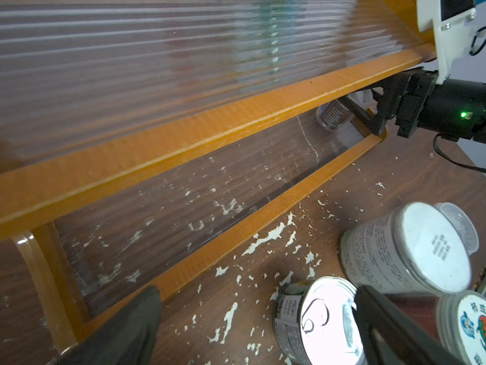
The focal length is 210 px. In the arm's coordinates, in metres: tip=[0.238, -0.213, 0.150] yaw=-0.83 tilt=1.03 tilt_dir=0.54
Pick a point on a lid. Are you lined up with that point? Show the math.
Lid: pixel (433, 248)
Where the gripper would land if it went straight down: (214, 302)
Gap right in the picture ~ 0.196 m
Gap up in the picture ~ 0.041 m
Picture right, in the arm's axes = (cos(yaw), sin(yaw)) = (cos(-0.83), sin(-0.83)) = (0.675, -0.738)
Picture up, in the arm's axes = (-sin(yaw), cos(yaw)) = (0.738, 0.675)
Move = gap right * picture right + gap up * picture up = 0.196 * (0.675, -0.738) + 0.041 * (0.738, 0.675) = (0.163, -0.117) m
Goal = tip + move = (0.238, -0.213) + (0.163, -0.117) = (0.401, -0.330) m
Distance to move = sqrt(0.163**2 + (-0.117)**2) = 0.201 m
Lined up (within 0.02 m)? 0.201 >= 0.02, so no
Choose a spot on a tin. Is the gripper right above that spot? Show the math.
Tin: pixel (314, 323)
Where the gripper would land if it went straight down: (214, 302)
Gap right in the picture ~ 0.078 m
Gap up in the picture ~ -0.016 m
Picture right, in the arm's axes = (cos(yaw), sin(yaw)) = (cos(-0.83), sin(-0.83)) = (0.675, -0.738)
Picture up, in the arm's axes = (-sin(yaw), cos(yaw)) = (0.738, 0.675)
Move = gap right * picture right + gap up * picture up = 0.078 * (0.675, -0.738) + (-0.016) * (0.738, 0.675) = (0.041, -0.068) m
Goal = tip + move = (0.238, -0.213) + (0.041, -0.068) = (0.279, -0.281) m
Distance to move = sqrt(0.041**2 + (-0.068)**2) = 0.079 m
Lined up (within 0.02 m)? 0.079 >= 0.02, so no
